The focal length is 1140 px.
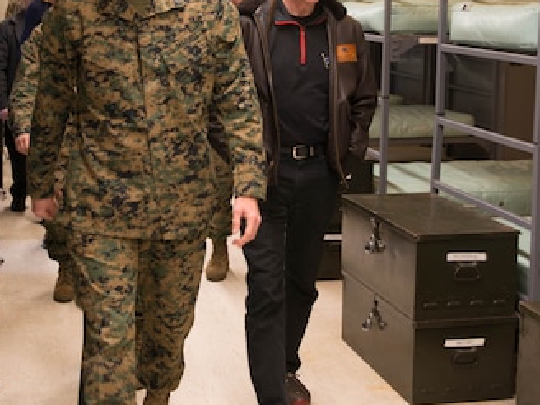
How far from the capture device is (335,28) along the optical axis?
4374 mm

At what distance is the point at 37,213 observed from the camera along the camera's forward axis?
3570 mm

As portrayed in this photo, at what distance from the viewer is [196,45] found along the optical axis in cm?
354

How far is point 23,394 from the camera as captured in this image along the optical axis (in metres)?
5.08

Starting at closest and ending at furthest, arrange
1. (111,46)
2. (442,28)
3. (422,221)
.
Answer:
1. (111,46)
2. (422,221)
3. (442,28)

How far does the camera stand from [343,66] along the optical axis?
4389mm

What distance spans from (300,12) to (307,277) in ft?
3.42

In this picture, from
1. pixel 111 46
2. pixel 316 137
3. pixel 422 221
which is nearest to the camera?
pixel 111 46

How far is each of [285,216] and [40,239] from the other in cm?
449

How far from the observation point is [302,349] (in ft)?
18.9

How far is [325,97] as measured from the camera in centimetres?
435

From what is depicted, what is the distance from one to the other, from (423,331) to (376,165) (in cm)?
355

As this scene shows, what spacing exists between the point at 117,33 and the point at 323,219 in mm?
1320

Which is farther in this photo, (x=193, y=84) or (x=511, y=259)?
(x=511, y=259)

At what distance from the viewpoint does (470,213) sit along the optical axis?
5.42 metres

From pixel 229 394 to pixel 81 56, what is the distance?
212cm

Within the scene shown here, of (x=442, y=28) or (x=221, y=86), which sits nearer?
(x=221, y=86)

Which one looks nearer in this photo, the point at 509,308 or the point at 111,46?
the point at 111,46

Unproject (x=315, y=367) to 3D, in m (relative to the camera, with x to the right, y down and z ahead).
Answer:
(0.22, 0.79, 5.49)

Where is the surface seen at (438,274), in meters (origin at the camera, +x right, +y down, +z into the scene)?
(0.73, 0.31, 4.95)

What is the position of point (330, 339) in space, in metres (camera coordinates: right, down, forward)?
(0.31, 0.71, 5.96)

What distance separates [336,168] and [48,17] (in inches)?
52.2

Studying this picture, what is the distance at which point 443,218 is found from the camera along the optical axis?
528 cm
